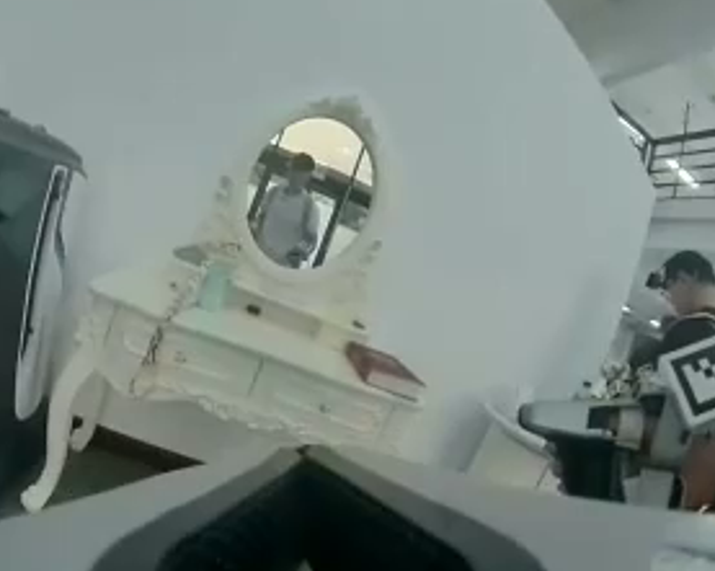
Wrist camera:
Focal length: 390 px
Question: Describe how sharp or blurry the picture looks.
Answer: The picture is somewhat blurry and low in resolution, with a hazy look.

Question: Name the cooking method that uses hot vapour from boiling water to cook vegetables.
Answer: Steaming

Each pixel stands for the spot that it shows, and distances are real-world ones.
Question: Straight-line distance, the spot at pixel [533, 445] to the spot at pixel [135, 171]?
Answer: They're about 1.64 m apart.

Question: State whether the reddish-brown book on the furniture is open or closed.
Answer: It is closed.

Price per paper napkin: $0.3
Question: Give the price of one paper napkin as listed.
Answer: One paper napkin costs $0.3.

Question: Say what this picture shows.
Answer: A tilted view of a room shows a white ornate dressing table with an oval mirror against a pale wall, with a person at the right edge and part of a gripper at the bottom.

Question: Compute the norm of the vector from the spot at pixel [344, 337] to the dressing table near [241, 357].
Answer: Around 0.44 m.

